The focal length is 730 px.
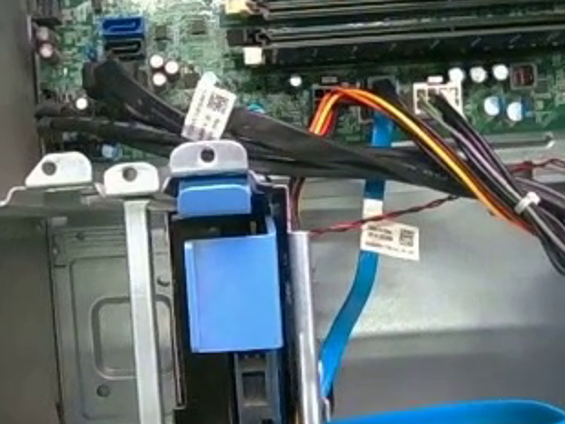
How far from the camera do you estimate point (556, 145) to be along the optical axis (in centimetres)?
31.7

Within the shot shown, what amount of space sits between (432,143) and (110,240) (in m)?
0.143

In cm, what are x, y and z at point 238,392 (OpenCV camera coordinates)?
(-1.0, 4.3, 17.0)

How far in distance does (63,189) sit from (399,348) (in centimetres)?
20.0

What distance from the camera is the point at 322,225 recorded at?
32.2 centimetres

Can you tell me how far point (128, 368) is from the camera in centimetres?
31.2

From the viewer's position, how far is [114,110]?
0.264 m

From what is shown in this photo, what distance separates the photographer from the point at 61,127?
0.264 meters

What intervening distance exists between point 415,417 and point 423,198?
8.9 cm

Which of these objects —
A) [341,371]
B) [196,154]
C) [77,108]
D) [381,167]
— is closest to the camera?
[196,154]

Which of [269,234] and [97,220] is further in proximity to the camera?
[97,220]

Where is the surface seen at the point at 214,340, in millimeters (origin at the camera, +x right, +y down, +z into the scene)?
(-16, 30, 164)

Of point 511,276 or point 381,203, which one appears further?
point 511,276

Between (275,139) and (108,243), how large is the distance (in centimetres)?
11.1

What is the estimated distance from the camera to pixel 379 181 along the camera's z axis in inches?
10.55

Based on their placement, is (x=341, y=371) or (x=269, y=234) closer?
(x=269, y=234)

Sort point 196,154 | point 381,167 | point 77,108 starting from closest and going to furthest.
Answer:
point 196,154 → point 381,167 → point 77,108

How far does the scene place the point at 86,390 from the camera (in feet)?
1.017

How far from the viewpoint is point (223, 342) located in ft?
0.540

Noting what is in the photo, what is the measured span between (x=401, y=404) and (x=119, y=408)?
0.126 m

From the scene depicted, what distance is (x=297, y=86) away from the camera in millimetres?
299

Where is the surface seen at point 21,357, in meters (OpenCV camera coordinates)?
(-0.095, 0.053, 0.256)

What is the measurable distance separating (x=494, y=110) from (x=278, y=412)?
0.594 ft
